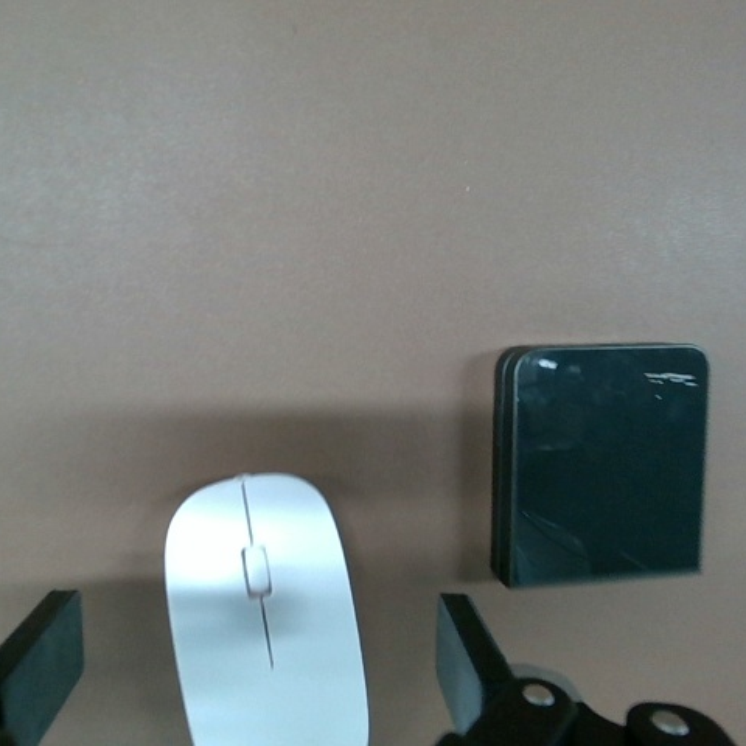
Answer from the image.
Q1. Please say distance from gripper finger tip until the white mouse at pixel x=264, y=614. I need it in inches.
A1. 1.0 inches.

